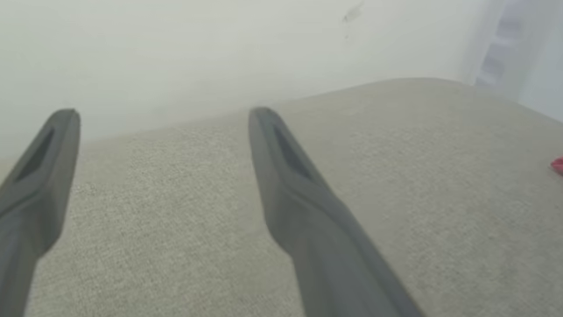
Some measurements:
Query: Is it point (151, 207) or point (458, 138) that's farther from the camera?
1: point (151, 207)
2: point (458, 138)
Result: 2
Query: please estimate depth for point (379, 276)
1: 5 inches
2: 2 inches
3: 8 inches
4: 3 inches
Result: 4
Query: Which sits closer to the camera, point (51, 31) or point (219, 38), in this frame?
1: point (219, 38)
2: point (51, 31)
Result: 2
Query: What's the distance to point (415, 9) from the camera position?
1: 17 inches
2: 32 inches
Result: 2
Query: Depth to point (2, 133), please.
1: 35 inches
2: 17 inches
3: 9 inches
Result: 2
